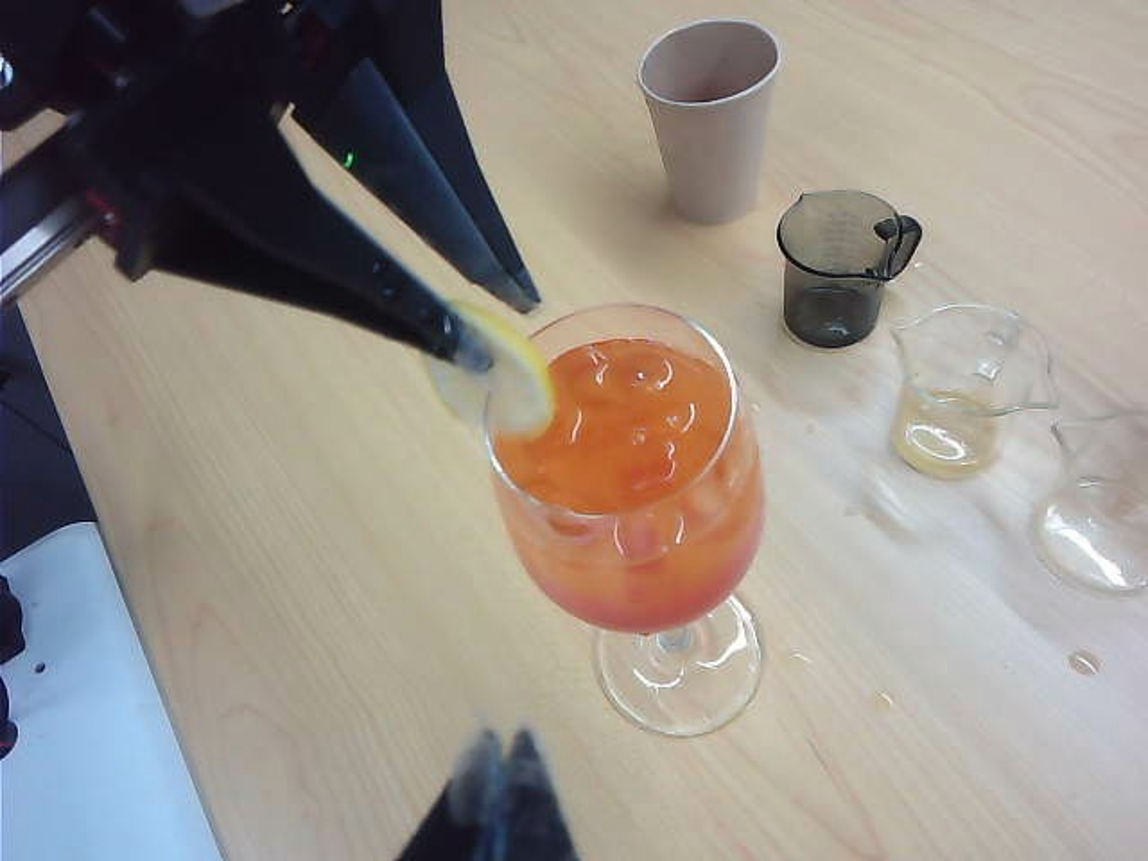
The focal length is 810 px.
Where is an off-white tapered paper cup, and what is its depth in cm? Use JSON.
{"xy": [707, 76], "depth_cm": 47.7}
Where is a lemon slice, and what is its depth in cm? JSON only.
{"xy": [515, 384], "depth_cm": 20.8}
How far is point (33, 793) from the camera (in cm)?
38.7
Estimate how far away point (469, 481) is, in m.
0.44
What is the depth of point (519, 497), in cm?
20.2
